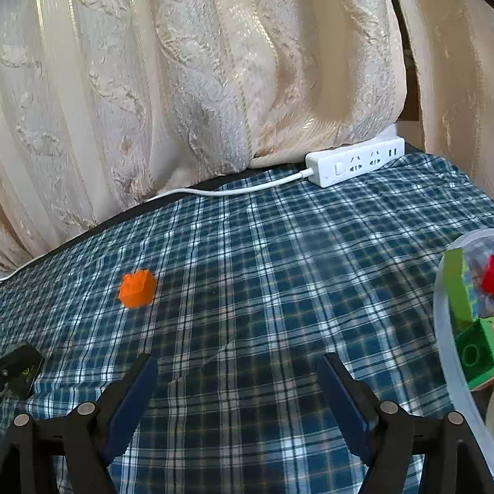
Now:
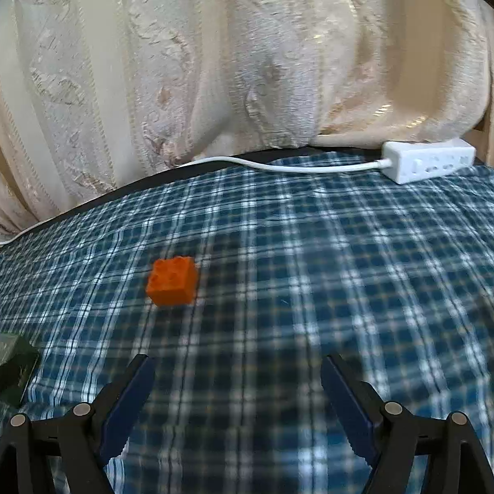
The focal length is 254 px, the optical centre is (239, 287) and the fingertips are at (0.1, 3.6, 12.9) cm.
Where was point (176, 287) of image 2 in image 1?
[138, 291]
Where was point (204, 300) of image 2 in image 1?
[160, 299]
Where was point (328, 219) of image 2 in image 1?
[254, 228]
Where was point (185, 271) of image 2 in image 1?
[145, 279]
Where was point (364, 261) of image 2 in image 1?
[278, 255]
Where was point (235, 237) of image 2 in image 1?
[184, 252]
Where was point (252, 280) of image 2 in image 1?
[192, 281]
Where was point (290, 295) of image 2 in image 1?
[218, 286]
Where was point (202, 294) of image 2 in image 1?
[158, 296]
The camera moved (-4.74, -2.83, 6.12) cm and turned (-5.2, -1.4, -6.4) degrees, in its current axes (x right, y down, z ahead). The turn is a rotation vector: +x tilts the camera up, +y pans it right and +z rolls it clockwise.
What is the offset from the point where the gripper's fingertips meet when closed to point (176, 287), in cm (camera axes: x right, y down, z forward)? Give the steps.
Match in image 1: (138, 291)
Lens distortion: too large to triangulate
Depth ≈ 17.4 cm
Right of the camera = (x − centre x) × depth ÷ focal length = (176 − 239) × 17.4 ÷ 254 = -4.3 cm
Down from the camera = (y − centre y) × depth ÷ focal length = (287 − 287) × 17.4 ÷ 254 = 0.0 cm
From the fingertips = (right, down, depth) − fingertips = (-4.3, 0.0, 17.4) − (0.1, 3.6, 12.9) = (-4.4, -3.6, 4.5) cm
Between the fingers? no
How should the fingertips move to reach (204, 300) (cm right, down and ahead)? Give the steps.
Match in image 1: (160, 299)
Lens distortion: too large to triangulate
Depth ≈ 18.5 cm
Right of the camera = (x − centre x) × depth ÷ focal length = (204 − 239) × 18.5 ÷ 254 = -2.5 cm
Down from the camera = (y − centre y) × depth ÷ focal length = (300 − 287) × 18.5 ÷ 254 = 0.9 cm
From the fingertips = (right, down, depth) − fingertips = (-2.5, 0.9, 18.5) − (0.1, 3.6, 12.9) = (-2.6, -2.7, 5.6) cm
Between the fingers? no
